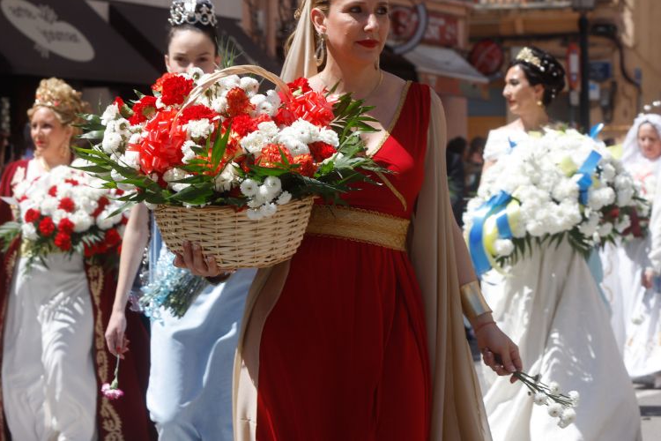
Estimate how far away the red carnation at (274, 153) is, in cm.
455.9
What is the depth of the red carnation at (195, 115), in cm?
468.4
